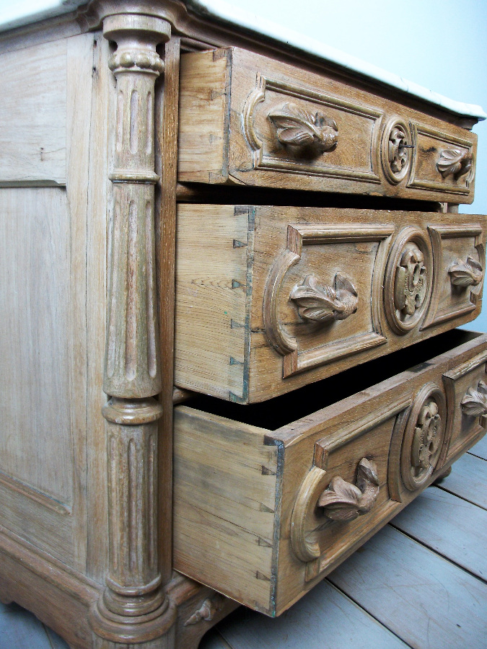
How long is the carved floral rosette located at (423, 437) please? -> It's about 16.9 centimeters long.
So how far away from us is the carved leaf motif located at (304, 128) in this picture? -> The depth is 112.7 centimeters.
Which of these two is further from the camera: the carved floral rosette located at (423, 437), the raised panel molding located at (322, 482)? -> The more distant is the carved floral rosette.
